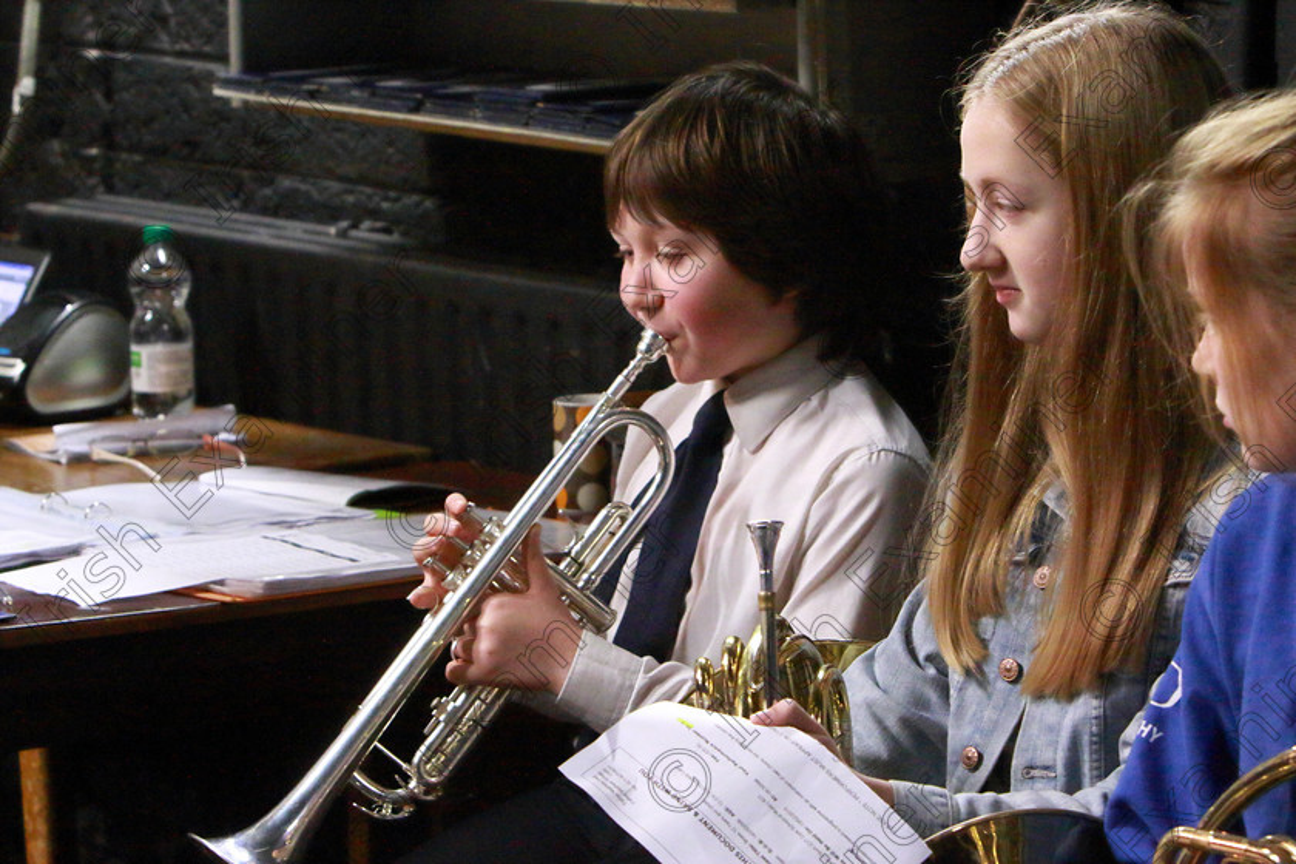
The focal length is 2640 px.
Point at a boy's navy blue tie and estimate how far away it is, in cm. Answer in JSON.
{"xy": [673, 539], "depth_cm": 266.0}
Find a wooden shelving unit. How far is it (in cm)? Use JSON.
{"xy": [429, 124], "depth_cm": 327.8}
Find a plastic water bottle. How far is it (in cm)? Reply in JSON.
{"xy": [161, 327], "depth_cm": 343.4}
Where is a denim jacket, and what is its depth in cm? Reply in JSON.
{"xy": [994, 708], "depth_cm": 230.2}
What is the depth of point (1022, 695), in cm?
228.1
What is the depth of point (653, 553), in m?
2.670
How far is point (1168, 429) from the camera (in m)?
2.257
